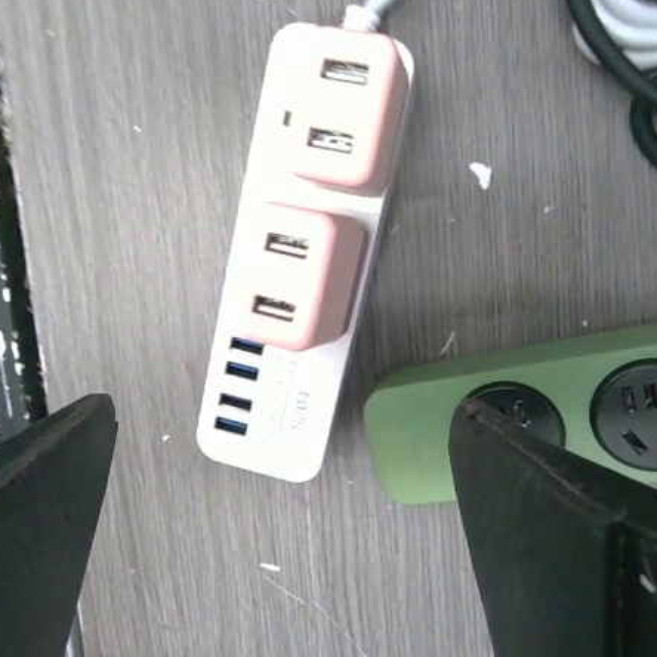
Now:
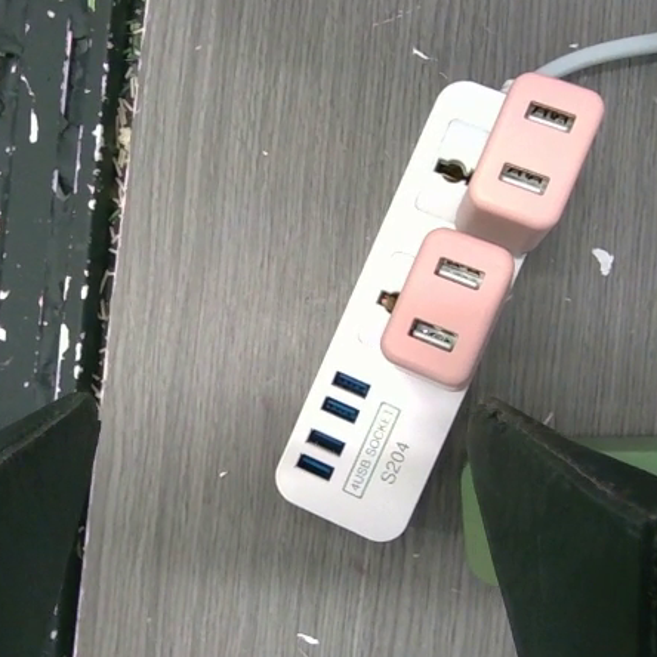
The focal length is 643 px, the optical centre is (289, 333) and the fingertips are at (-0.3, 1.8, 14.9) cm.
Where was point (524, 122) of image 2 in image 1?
[322, 81]
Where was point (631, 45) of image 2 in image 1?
out of view
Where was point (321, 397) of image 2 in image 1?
[223, 362]
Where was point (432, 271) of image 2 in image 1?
[264, 246]
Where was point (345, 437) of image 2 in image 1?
[251, 394]
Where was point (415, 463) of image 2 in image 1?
[317, 408]
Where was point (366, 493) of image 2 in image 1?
[280, 441]
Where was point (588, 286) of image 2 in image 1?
[470, 202]
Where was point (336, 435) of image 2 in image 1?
[243, 395]
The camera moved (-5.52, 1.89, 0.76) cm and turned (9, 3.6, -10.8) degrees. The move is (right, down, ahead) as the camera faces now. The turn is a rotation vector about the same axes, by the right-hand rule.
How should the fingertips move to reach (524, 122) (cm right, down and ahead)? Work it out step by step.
Match in image 1: (322, 81)
Lens distortion: small
Corrected for the turn = (322, 81) rotated by (-9, -3.6, 10.8) degrees = (316, 198)
Disparity in x = 316 - 524 = -208 px
Pixels from centre = 316 - 289 = 27 px
Depth = (focal length * move right - pixels from centre * move ahead) / disparity = (643 * (-5.52) - 27 * 0.76) / (-208) = (-3549.36 - 20.52) / (-208) = -3569.88 / (-208) = 17.2 cm
Right of the camera = (x - centre x) * depth / focal length = (524 - 289) * 17.2 / 643 = 6.3 cm
Down from the camera = (y - centre y) * depth / focal length = (122 - 333) * 17.2 / 643 = -5.6 cm
From the fingertips = (right, down, depth) - fingertips = (6.3, -5.6, 17.2) - (-0.3, 1.8, 14.9) = (6.6, -7.4, 2.3) cm
If I closed now, would that point be between the fingertips? no
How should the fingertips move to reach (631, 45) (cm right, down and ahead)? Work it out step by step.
Match in image 1: out of view, so can't triangulate
Estimated depth: about 22.8 cm
Right of the camera: about 12.3 cm
Down from the camera: about -10.4 cm
From the fingertips = (right, down, depth) - fingertips = (12.3, -10.4, 22.8) - (-0.3, 1.8, 14.9) = (12.6, -12.2, 7.9) cm
If I closed now, would that point be between the fingertips? no
